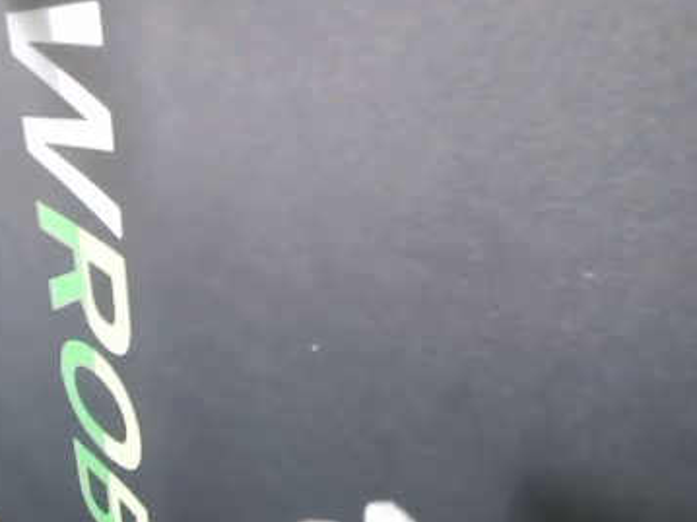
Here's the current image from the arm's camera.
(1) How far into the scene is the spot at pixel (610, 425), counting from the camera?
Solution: 8.7 centimetres
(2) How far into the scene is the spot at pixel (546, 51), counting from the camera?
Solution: 7.4 centimetres
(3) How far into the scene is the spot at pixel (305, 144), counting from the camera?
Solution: 10.2 centimetres
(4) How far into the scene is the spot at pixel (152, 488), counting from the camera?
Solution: 18.7 centimetres
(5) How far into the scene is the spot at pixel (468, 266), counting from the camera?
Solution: 9.1 centimetres
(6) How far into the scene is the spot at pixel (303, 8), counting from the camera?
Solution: 9.2 centimetres
